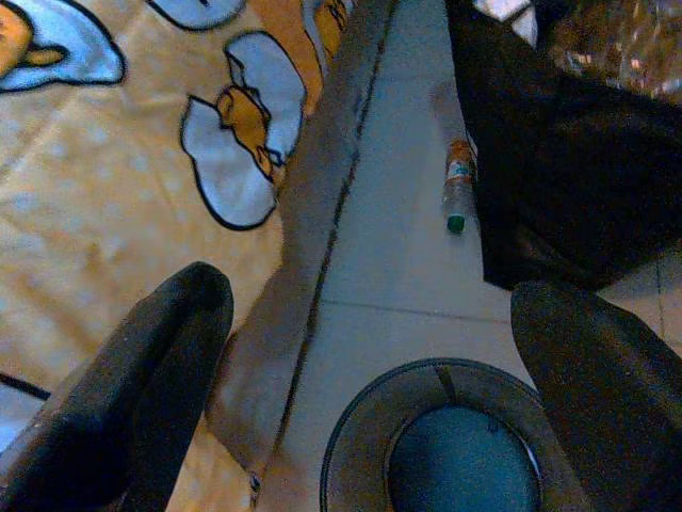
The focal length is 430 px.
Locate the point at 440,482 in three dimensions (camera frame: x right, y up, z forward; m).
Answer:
(0.136, -0.317, 0.590)

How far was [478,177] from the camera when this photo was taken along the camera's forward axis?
64.3cm

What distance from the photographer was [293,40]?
19.33 inches

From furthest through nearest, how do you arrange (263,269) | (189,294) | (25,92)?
(263,269)
(25,92)
(189,294)

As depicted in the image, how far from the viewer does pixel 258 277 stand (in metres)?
0.41

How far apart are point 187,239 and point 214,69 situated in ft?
0.53

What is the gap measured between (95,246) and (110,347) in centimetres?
25.4

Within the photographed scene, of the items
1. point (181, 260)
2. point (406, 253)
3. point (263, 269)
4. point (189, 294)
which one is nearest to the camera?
point (189, 294)

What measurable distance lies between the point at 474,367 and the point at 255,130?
0.34 meters

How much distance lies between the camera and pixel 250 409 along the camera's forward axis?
2.083 feet

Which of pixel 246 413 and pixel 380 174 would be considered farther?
pixel 380 174

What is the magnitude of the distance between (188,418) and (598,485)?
0.07 metres

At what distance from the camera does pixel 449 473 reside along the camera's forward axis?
1.940ft

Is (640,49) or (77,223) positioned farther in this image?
(640,49)

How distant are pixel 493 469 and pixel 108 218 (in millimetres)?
558

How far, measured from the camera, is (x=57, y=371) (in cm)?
27.1

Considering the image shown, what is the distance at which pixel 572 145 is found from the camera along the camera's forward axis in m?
0.47

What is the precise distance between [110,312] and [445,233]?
1.898 feet

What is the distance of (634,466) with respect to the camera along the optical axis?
0.07 metres

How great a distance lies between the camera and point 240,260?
388 mm

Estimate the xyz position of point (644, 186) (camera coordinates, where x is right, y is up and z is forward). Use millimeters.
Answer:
(315, 67, 447)

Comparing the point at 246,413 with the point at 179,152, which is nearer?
the point at 179,152

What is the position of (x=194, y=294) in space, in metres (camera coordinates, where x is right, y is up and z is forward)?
(-0.028, -0.008, 0.082)
